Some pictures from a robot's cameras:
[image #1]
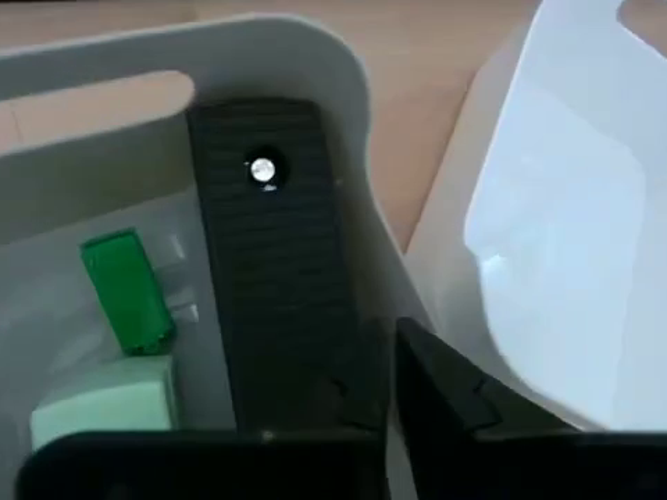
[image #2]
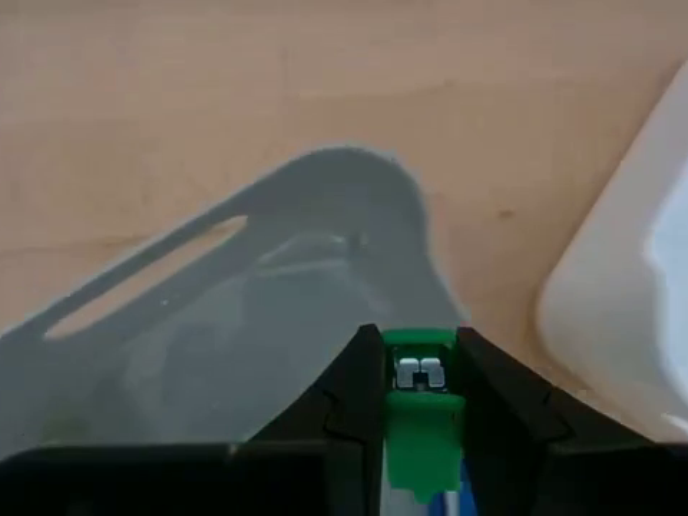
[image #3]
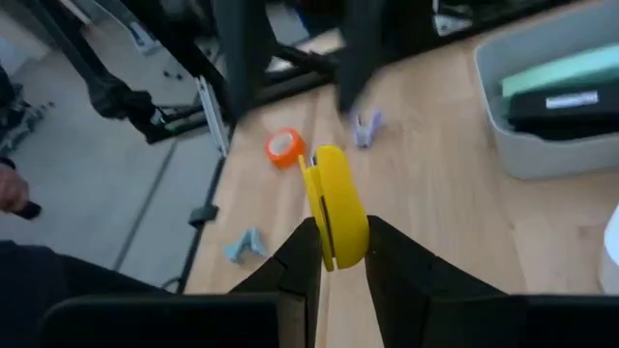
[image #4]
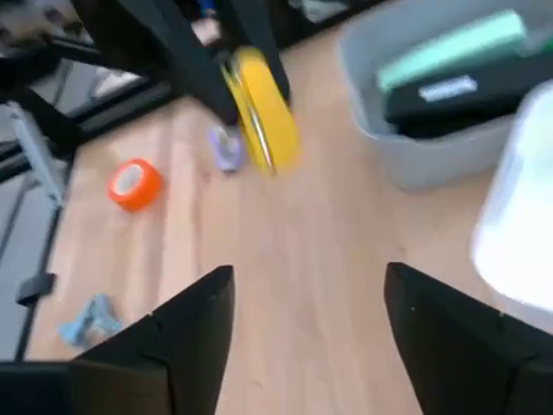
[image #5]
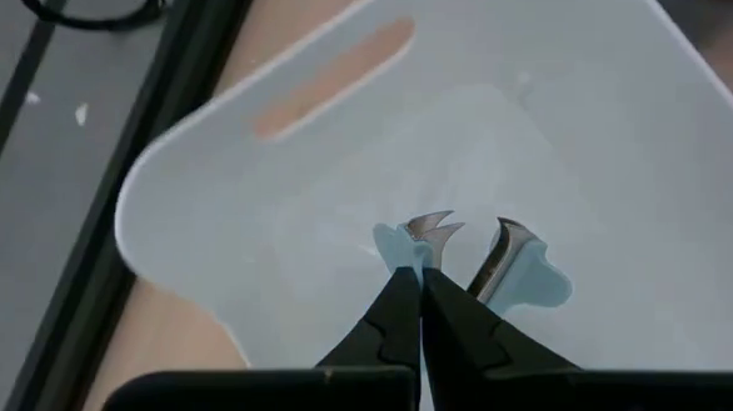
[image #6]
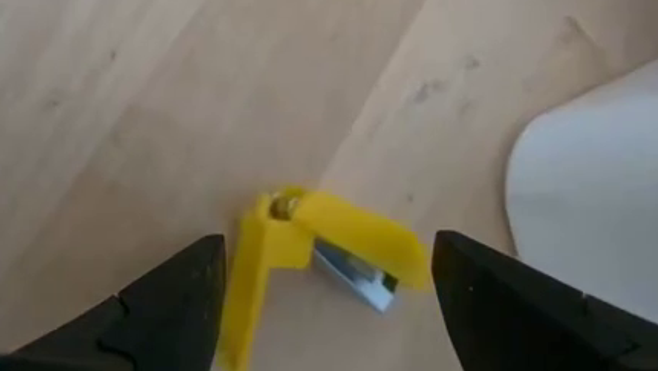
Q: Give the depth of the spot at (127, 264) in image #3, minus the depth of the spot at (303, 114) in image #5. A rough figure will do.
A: 187cm
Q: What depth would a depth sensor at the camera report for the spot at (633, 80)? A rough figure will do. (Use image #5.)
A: 16cm
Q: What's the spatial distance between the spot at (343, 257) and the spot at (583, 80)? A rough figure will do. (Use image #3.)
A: 34cm
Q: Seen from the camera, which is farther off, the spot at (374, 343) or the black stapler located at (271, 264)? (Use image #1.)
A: The black stapler located at (271, 264)
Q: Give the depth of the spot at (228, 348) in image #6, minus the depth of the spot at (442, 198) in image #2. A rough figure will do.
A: -10cm
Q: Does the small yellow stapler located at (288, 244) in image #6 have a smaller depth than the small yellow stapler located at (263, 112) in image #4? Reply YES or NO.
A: YES
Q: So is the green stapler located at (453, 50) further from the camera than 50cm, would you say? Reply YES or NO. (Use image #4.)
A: NO
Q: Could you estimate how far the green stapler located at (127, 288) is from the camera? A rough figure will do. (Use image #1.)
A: 14cm
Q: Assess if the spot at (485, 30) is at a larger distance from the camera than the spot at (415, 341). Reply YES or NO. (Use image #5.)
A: YES
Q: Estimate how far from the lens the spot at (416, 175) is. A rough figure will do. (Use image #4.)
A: 31cm
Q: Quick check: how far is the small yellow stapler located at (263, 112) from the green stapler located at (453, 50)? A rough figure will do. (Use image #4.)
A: 26cm
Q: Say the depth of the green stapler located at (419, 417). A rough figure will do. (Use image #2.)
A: 8cm
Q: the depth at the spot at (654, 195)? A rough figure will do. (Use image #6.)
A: 12cm
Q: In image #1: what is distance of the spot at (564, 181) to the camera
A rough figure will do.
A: 24cm
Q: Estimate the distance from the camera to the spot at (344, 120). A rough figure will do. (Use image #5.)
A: 17cm
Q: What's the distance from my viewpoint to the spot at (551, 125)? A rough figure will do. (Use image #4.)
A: 24cm
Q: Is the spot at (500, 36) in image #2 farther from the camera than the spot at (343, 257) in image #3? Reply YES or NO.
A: YES
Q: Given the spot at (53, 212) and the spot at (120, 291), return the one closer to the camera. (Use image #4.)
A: The spot at (120, 291)
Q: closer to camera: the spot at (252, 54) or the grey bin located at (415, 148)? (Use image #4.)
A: The spot at (252, 54)
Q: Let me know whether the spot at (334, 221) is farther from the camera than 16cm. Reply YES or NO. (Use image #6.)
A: NO
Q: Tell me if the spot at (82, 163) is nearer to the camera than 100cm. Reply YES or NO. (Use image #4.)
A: YES
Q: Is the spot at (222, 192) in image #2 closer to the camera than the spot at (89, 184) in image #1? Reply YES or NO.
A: NO
